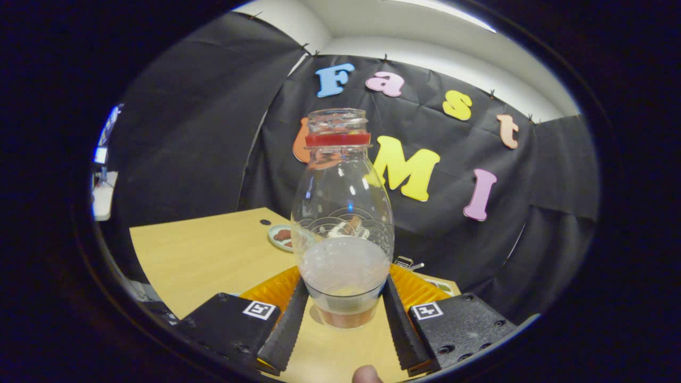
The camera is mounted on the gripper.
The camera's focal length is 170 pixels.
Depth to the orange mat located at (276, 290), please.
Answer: 3.7 inches
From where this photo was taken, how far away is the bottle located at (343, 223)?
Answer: 3.3 inches
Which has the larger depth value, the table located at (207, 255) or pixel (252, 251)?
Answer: Pixel (252, 251)
